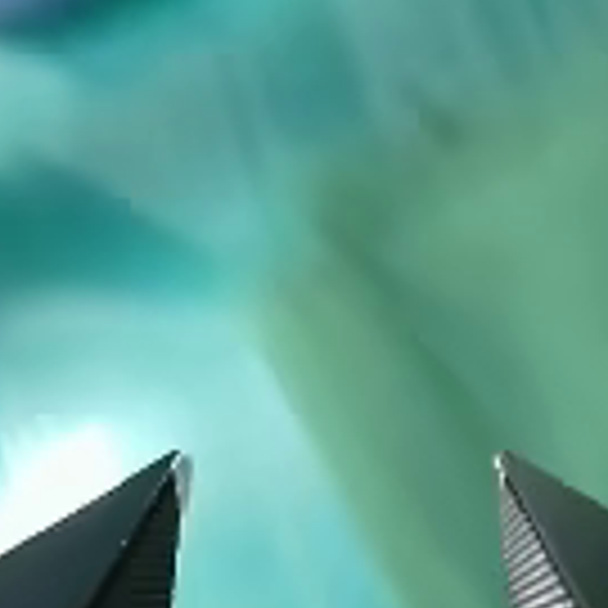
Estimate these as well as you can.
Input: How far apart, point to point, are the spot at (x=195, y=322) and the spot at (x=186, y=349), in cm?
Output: 1.1 cm.
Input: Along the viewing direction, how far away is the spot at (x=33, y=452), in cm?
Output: 43.1 cm.
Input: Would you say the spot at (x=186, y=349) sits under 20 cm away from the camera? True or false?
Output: False.
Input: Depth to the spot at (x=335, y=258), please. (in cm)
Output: 36.6 cm.
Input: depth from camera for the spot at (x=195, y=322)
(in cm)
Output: 39.4 cm.
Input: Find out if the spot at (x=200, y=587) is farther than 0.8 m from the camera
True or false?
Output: False.
